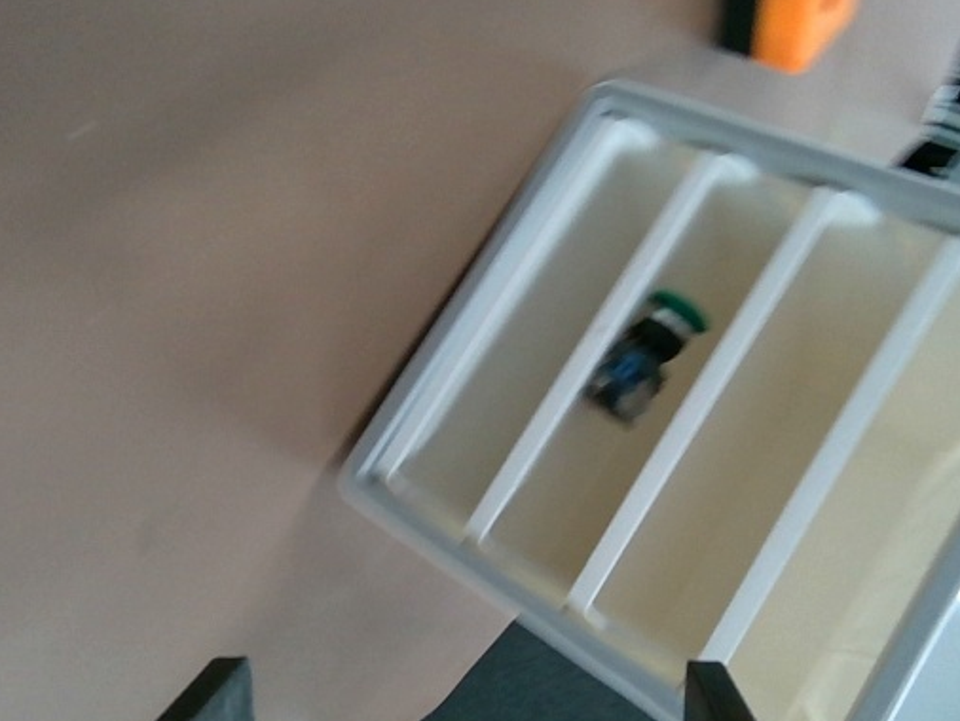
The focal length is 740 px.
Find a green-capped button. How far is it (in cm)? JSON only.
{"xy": [649, 353], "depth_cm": 42.3}
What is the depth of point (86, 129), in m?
0.23
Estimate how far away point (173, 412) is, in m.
0.31
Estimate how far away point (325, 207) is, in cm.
32.2
